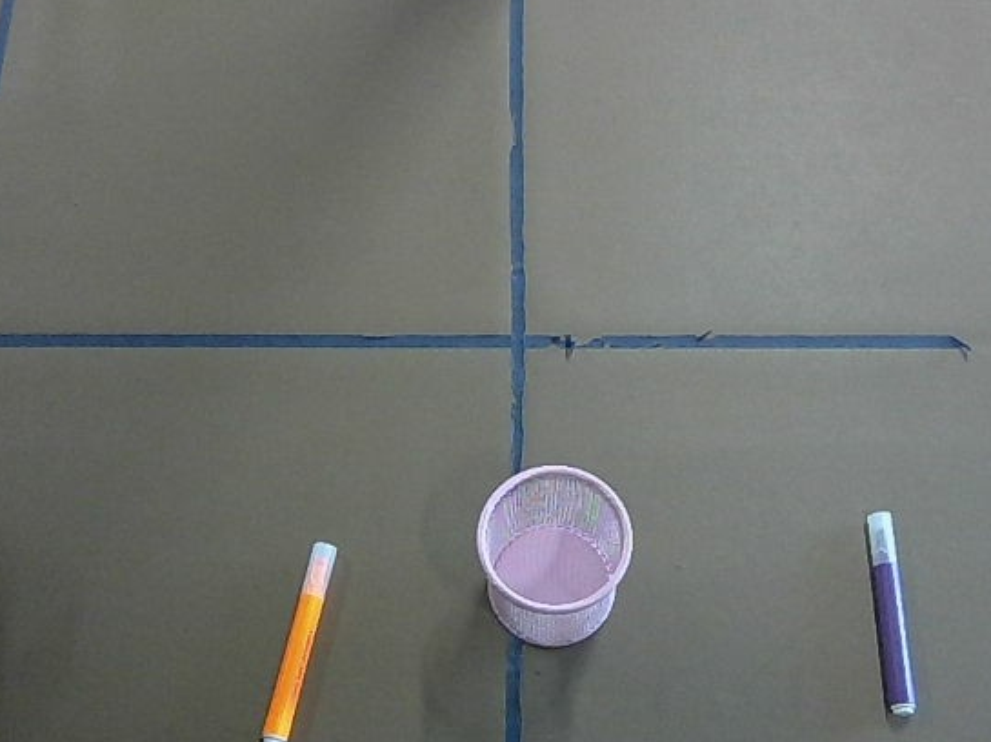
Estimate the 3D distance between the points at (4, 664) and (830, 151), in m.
0.69
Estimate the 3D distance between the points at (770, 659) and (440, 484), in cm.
24.6
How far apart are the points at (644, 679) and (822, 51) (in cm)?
51.7
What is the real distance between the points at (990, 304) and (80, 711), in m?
0.68
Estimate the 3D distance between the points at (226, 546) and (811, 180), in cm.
50.2
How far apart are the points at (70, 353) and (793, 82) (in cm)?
57.6
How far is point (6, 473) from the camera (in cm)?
85.9
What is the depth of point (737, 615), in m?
0.83
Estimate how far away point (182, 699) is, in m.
0.81
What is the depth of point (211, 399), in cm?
88.2
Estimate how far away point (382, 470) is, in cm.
86.1
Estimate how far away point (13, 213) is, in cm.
93.3
